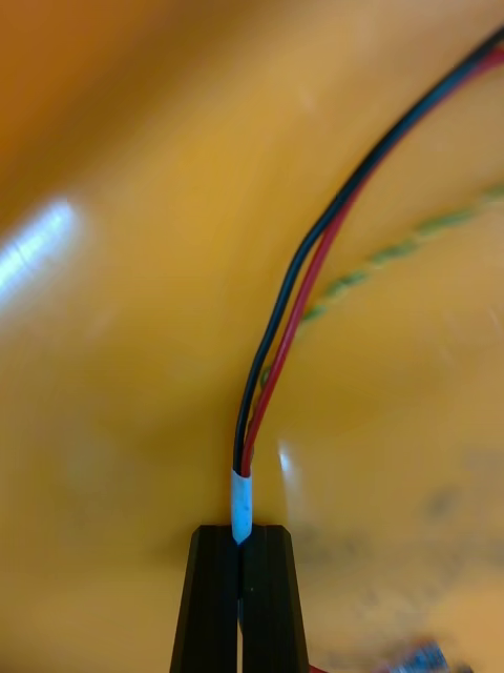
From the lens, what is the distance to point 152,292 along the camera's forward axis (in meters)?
0.074

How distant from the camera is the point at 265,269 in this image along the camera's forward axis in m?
0.073

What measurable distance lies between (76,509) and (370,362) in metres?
0.076

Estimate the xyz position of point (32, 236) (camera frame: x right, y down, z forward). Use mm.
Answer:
(-36, -17, 70)

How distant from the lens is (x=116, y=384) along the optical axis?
0.271ft

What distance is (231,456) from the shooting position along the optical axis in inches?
3.59

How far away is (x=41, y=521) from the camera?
0.099 meters

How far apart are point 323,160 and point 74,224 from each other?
4.2 centimetres

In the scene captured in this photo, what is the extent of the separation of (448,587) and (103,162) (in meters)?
0.134

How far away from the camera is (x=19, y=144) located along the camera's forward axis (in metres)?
0.064

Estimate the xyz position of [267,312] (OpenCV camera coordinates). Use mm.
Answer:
(4, -4, 76)

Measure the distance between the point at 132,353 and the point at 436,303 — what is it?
0.189 ft

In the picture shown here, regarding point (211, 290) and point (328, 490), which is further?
point (328, 490)

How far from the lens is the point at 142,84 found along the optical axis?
0.060 m

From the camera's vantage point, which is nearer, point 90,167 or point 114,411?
point 90,167

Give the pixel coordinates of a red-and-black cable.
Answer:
(287, 317)

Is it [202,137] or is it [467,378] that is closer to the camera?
[202,137]

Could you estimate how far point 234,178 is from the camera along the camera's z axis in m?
0.066
